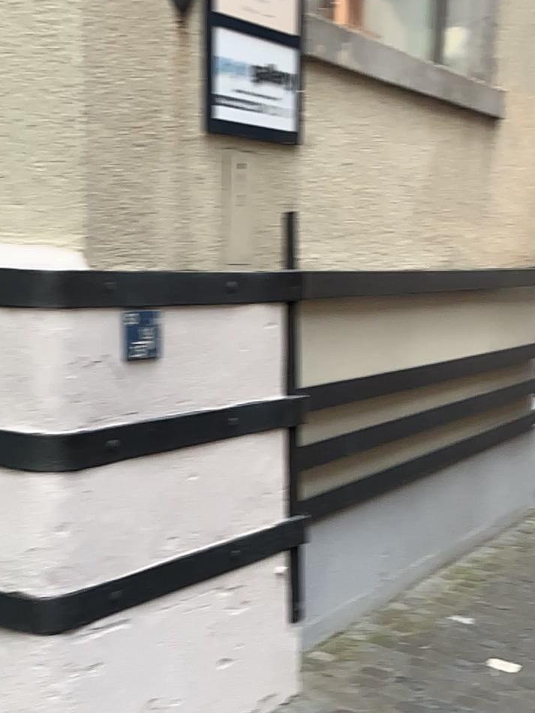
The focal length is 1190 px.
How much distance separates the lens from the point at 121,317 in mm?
2710

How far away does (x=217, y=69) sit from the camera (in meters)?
3.01

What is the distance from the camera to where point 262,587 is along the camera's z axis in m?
3.30

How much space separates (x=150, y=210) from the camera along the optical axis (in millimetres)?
2814

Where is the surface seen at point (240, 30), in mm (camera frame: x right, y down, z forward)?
(-70, -812, 3093)

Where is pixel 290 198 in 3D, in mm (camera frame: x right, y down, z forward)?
(66, -448, 3493)

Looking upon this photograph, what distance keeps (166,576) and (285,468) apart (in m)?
0.59

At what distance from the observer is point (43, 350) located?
256 centimetres

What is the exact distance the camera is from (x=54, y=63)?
263cm

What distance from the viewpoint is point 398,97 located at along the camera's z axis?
14.3ft

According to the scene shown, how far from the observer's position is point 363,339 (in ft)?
14.0

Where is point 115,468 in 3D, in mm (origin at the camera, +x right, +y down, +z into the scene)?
(-349, 259, 2735)

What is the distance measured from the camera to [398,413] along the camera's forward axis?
4.59 meters
